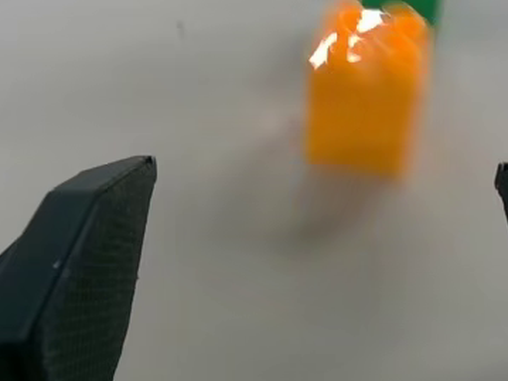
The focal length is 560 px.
**What is the distance between the camera and the orange cube at 368,63? Tell me briefly.**
Approximately 6.4 inches.

**How wide does the hand have to open to take the orange cube at 368,63? Answer in a sentence.**
That'd be about 1.3 inches.

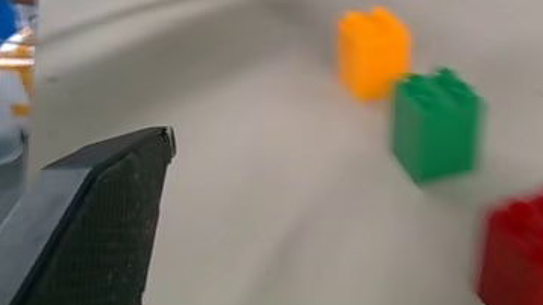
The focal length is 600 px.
**What is the distance between the camera and the orange cube at 373,40? Tell me briefly.**
Approximately 12.2 inches.

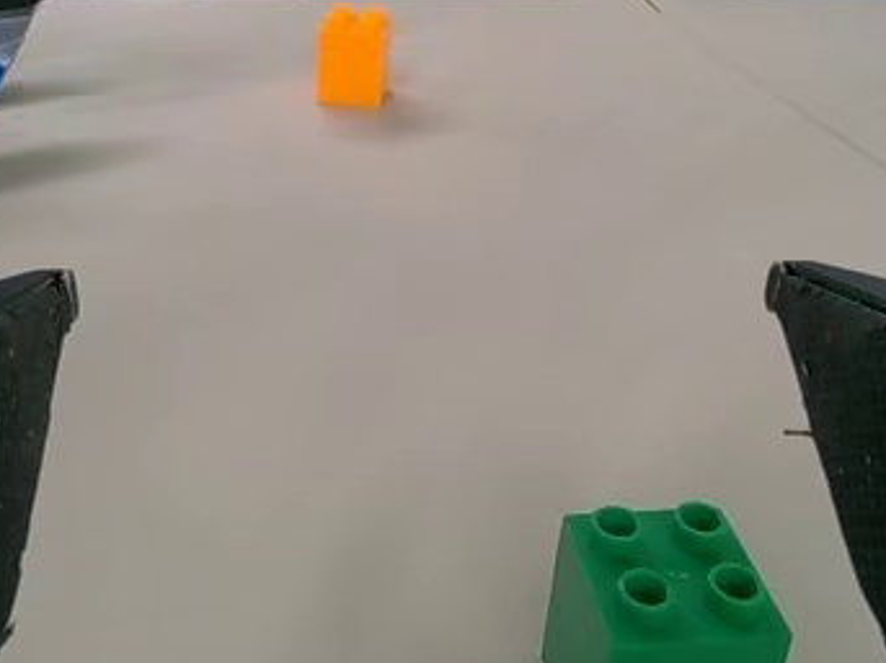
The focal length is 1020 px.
**What is the distance between the camera and the orange cube at 352,65? Tell me briefly.**
Approximately 18.9 inches.

